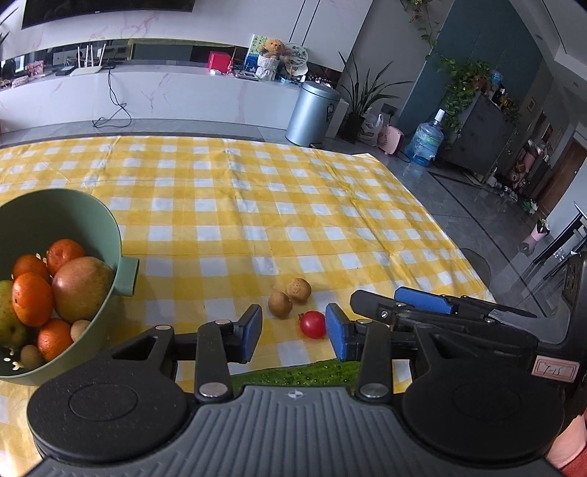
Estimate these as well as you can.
How far does the camera sit from the spot at pixel column 99, row 323 in meters? A rough figure will do.
0.14
What is the distance between the camera and the spot at pixel column 336, row 224 in meters? A rough figure will do.
0.43
So how far away from us is the spot at pixel column 240, row 192 in this picture in meters? A rough figure will do.
0.41
Depth check: which is nearer the camera, the spot at pixel column 294, row 106 or the spot at pixel column 291, row 226?
spot at pixel column 291, row 226
What's the range from the camera to the spot at pixel column 408, row 134 in meters? A rough figure will do.
2.42
How far is the spot at pixel column 110, row 315 from where the picture was taken in meters? A rough figure will do.
0.16
Roughly how far is the spot at pixel column 110, row 315 from the spot at pixel column 336, row 224 in the actual scene in meters? A rough figure will do.
0.34
